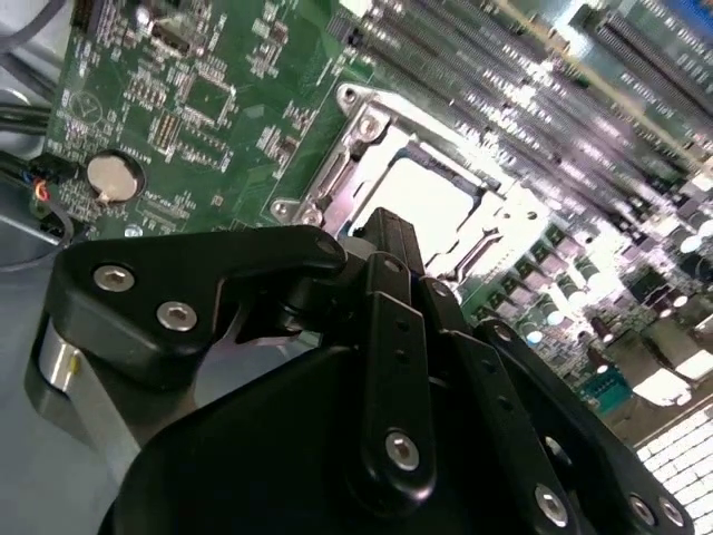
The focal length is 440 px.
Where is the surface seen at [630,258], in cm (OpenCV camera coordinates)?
(13.0, -0.3, 20.6)

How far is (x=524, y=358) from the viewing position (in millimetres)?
114

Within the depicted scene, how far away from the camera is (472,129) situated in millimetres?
173

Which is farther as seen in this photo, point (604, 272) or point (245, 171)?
point (604, 272)

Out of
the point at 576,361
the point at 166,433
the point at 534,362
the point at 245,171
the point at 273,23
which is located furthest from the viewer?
the point at 576,361

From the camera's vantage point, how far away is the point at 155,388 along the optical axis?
0.239 ft

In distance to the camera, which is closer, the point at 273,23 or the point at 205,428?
the point at 205,428

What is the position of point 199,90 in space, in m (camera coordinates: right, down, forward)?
(-0.060, -0.066, 0.168)

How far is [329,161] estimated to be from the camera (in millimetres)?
179

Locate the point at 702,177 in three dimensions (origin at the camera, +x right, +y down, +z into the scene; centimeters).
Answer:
(13.3, -3.3, 16.7)

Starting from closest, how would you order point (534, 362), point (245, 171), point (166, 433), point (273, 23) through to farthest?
point (166, 433) → point (534, 362) → point (273, 23) → point (245, 171)

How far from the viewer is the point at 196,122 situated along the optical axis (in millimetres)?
175

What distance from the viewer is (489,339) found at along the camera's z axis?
4.61 inches

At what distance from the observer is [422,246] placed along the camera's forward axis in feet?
0.641

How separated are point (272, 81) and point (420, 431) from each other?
5.60 inches

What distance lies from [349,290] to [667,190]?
14.6 cm

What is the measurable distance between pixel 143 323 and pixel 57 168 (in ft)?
0.473

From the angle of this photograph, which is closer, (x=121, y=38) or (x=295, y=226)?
(x=295, y=226)

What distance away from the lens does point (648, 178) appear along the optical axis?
0.181 metres

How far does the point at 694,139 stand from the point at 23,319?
0.271m

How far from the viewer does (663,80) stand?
15.6 cm

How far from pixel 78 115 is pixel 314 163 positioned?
0.313 feet

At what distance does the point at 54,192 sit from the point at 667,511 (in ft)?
0.758
